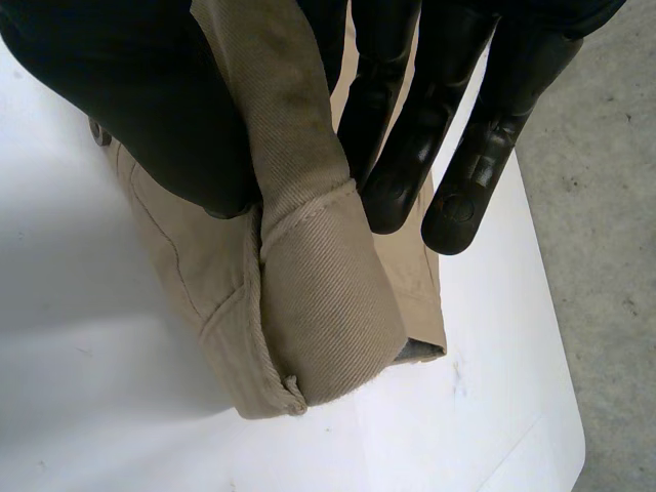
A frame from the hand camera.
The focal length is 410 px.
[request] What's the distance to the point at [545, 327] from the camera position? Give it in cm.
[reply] 63.3
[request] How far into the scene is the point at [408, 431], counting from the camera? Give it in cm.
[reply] 32.8
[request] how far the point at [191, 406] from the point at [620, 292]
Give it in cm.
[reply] 67.6
